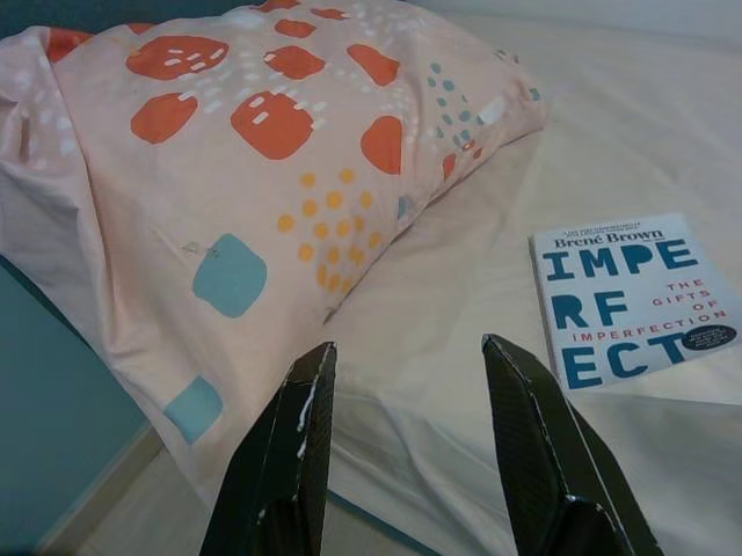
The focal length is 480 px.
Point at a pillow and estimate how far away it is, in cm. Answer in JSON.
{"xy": [210, 174], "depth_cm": 35.1}
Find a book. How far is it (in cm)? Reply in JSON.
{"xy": [638, 304], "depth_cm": 39.5}
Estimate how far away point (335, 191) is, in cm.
38.3
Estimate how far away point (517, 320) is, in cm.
41.8
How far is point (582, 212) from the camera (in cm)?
52.6
